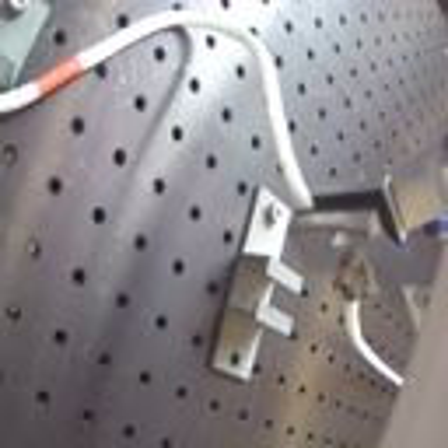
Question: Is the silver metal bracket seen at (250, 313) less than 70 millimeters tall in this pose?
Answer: Yes

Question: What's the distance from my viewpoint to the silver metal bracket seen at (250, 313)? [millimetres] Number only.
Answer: 198

